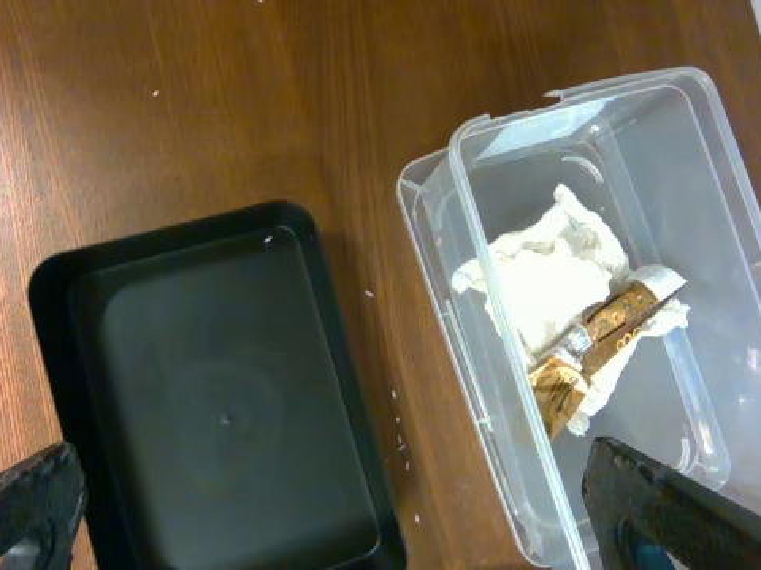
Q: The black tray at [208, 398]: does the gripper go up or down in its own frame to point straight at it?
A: Down
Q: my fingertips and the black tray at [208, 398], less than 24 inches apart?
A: Yes
